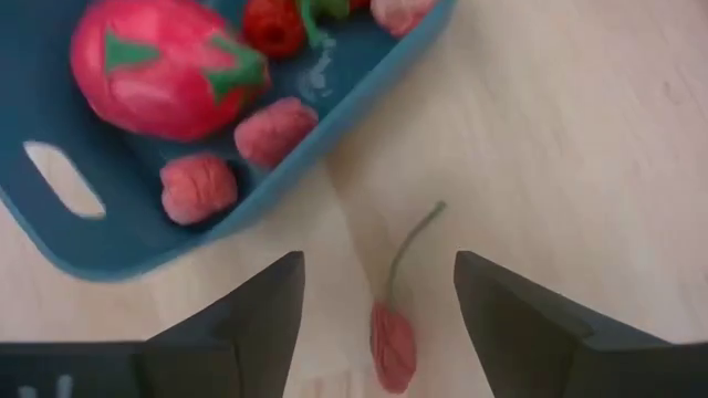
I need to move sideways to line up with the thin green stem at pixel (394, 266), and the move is 0.2 inches right.
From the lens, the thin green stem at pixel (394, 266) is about 5.3 inches away.
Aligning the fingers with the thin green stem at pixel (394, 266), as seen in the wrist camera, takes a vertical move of 0.6 inches down.
